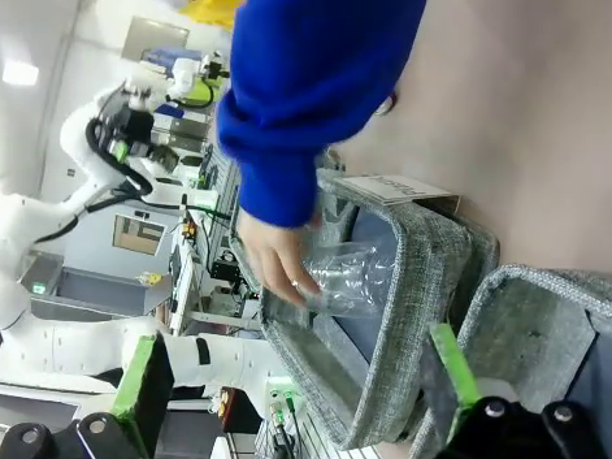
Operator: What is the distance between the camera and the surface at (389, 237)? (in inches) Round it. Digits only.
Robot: 21
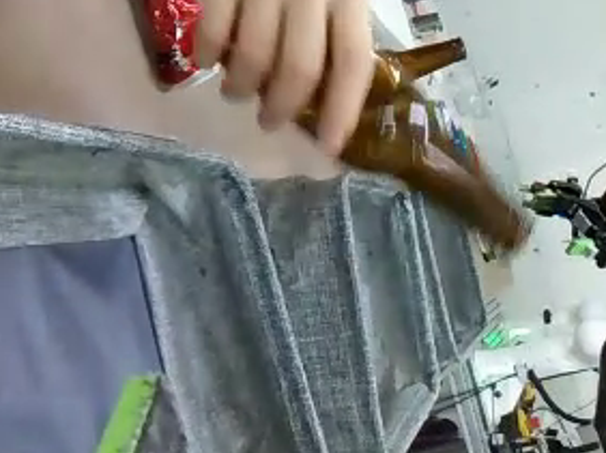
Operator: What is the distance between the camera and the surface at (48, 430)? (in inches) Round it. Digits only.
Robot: 14
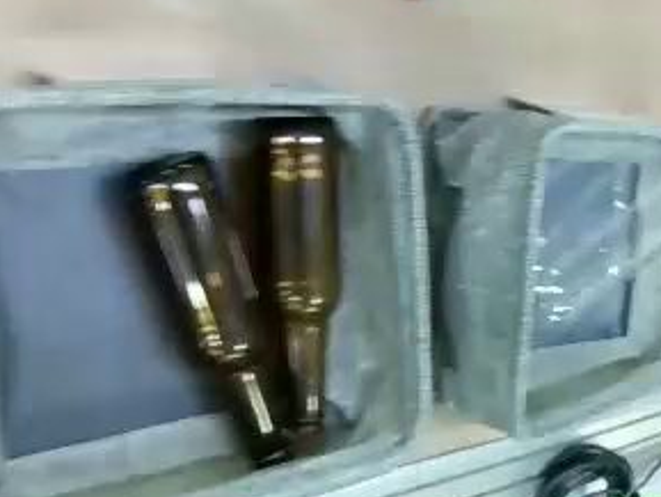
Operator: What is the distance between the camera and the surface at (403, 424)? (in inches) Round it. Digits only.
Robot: 20
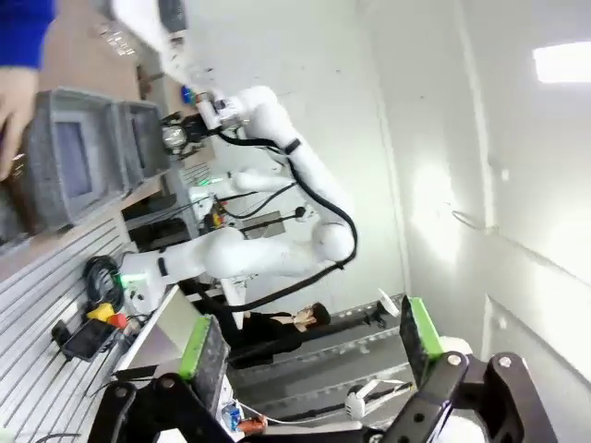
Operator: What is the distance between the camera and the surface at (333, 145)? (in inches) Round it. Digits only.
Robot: 146
